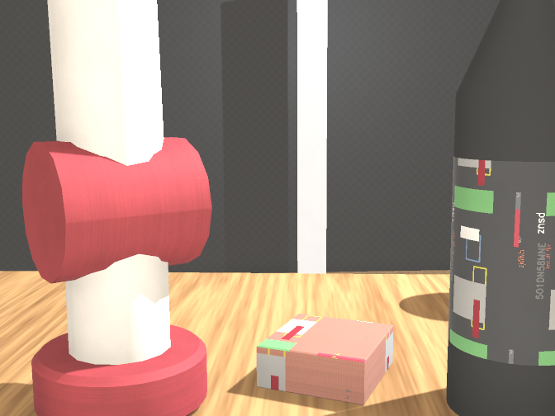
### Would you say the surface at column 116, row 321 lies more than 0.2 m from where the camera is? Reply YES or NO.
YES

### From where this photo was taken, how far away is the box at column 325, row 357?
Roughly 0.412 m

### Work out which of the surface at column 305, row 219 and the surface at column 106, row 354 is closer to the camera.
The surface at column 106, row 354

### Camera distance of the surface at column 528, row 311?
Roughly 0.361 m

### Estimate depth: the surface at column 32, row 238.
Roughly 0.392 m

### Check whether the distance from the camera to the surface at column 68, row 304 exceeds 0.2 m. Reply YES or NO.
YES

